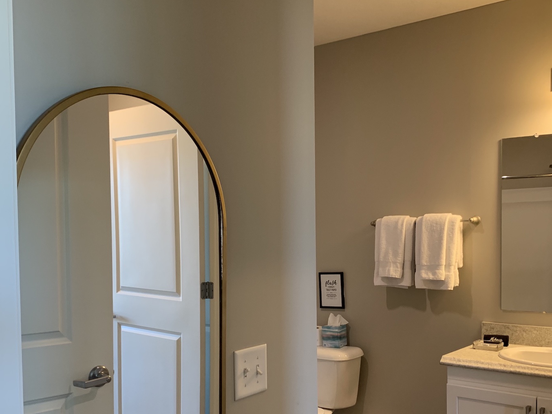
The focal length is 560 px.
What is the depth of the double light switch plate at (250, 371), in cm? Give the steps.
Edges: (250, 347), (251, 395)
Physical size ≈ 10.8 cm
Apparent size = sqrt((251 - 250)^2 + (395 - 347)^2) = 48 px
Depth = focal length * physical size / apparent size = 560 * 10.8 / 48 = 126.0 cm
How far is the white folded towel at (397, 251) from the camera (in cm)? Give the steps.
Edges: (395, 216), (393, 286)
Physical size ≈ 40.0 cm
Apparent size = sqrt((395 - 393)^2 + (286 - 216)^2) = 70 px
Depth = focal length * physical size / apparent size = 560 * 40.0 / 70 = 320.0 cm
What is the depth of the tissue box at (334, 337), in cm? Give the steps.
Edges: (321, 336), (347, 336)
Physical size ≈ 16.1 cm
Apparent size = 347 - 321 = 26 px
Depth = focal length * physical size / apparent size = 560 * 16.1 / 26 = 346.8 cm
